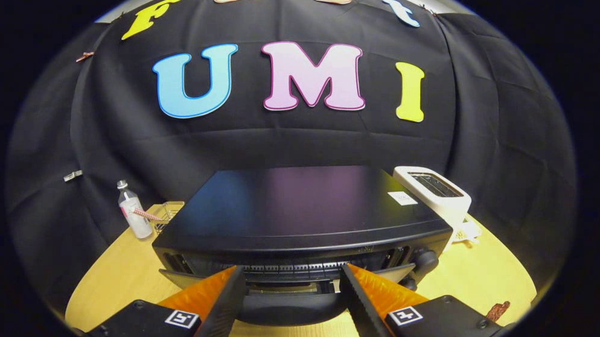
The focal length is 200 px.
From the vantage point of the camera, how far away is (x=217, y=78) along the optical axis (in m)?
0.58

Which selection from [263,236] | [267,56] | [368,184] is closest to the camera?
[263,236]

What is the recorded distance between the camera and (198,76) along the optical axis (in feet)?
1.86

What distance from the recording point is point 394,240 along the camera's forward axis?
0.16 metres

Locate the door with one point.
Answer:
(288, 309)

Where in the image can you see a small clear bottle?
[134,210]

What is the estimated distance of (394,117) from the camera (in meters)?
0.71

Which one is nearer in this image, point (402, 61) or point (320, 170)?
point (320, 170)

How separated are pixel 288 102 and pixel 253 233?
0.57 metres

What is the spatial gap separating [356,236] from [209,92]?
67.8cm

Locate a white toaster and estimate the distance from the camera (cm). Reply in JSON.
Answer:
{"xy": [434, 192], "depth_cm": 33.5}

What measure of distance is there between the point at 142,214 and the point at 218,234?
30.9cm

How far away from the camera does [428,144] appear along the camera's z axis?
767 millimetres

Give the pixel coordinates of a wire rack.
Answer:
[167, 214]

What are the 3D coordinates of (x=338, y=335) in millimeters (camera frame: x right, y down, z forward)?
(64, 276, 181)

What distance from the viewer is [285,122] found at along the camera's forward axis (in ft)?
2.18

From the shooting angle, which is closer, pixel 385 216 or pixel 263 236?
pixel 263 236

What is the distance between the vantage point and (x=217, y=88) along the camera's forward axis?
59.5 cm

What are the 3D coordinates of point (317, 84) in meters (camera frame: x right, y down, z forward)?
(0.063, -0.340, 0.635)

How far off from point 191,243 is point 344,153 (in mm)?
636

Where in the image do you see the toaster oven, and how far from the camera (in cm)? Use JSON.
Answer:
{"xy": [297, 207], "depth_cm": 22.7}

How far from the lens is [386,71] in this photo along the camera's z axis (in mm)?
643
